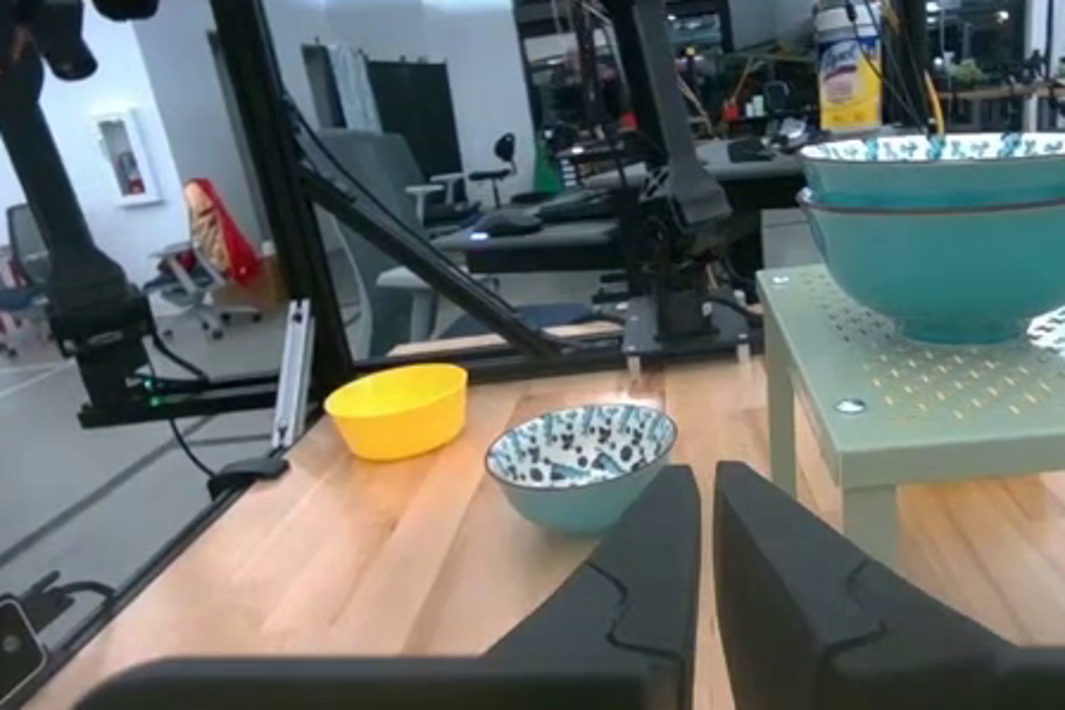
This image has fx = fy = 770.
Question: Is the yellow bowl @ x=419, y=407 too wide for the jaws at an opening of 20cm?
Answer: no

Question: the spot where the patterned bowl @ x=574, y=464 is: what camera-relative move (left/right, up/down, forward/back) gets the yellow bowl @ x=419, y=407 there? Give it in cm.
Answer: right: 13.1cm, down: 3.3cm and back: 9.4cm

